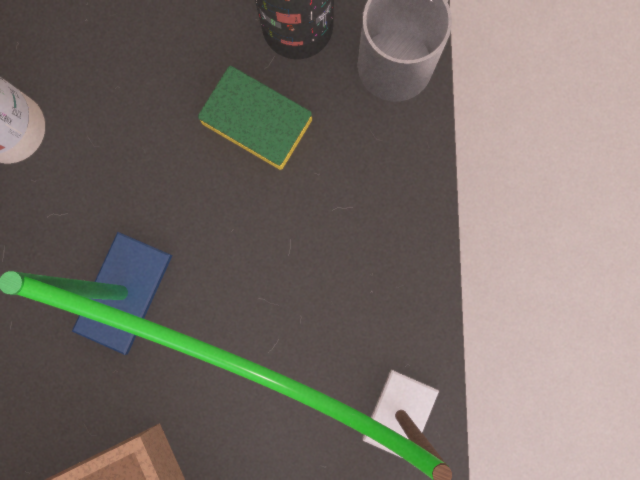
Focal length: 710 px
I need to know: is the sponge seen at (255, 117) nearer the camera than the surface at (597, 244) is? Return a boolean. Answer: true
In this picture, how far from the camera is the surface at (155, 102), in meters? Answer: about 0.744 metres
Depth estimate for the surface at (465, 40), please. [meters] Answer: about 1.696 metres
distance camera the surface at (18, 138)
[meters] Answer: about 0.696 metres
